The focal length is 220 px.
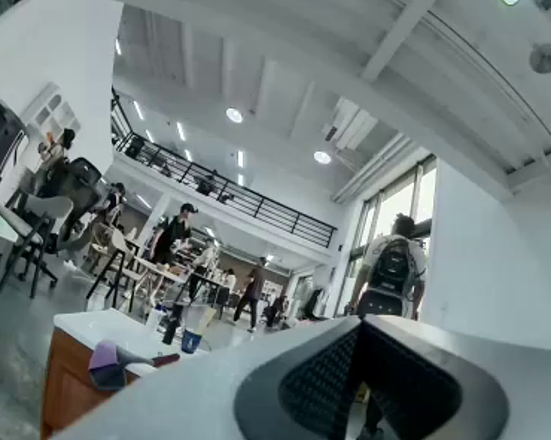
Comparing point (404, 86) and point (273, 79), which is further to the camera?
point (273, 79)

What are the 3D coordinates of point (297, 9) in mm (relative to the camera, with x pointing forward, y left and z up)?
(1312, -33, 1557)

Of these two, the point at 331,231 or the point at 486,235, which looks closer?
the point at 486,235

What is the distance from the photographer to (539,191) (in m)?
1.14

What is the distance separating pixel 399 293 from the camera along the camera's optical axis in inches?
55.78

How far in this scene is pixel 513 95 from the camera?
905 mm

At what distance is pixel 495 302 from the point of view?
1.38 metres

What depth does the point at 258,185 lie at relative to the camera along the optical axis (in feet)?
25.21

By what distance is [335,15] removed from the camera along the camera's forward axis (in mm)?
1216

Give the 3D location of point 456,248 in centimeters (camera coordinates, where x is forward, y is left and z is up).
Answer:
(210.8, -212.7, -39.8)

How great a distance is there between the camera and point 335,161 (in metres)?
6.97

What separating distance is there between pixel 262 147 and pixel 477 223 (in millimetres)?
6701

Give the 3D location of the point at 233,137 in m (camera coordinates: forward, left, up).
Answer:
(7.442, 1.485, 2.678)

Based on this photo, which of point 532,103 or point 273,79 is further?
point 273,79

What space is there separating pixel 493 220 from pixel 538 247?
659 millimetres

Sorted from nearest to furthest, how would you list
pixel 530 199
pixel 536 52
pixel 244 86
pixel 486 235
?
pixel 536 52 < pixel 530 199 < pixel 486 235 < pixel 244 86

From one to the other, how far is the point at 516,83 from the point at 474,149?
732 mm

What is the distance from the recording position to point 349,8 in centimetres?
111.9

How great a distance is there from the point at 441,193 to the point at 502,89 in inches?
81.90

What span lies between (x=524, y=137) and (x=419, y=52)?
1.27 metres

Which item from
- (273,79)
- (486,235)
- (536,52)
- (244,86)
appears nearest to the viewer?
(536,52)

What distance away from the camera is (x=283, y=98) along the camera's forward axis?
20.915ft

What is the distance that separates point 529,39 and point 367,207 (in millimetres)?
6019
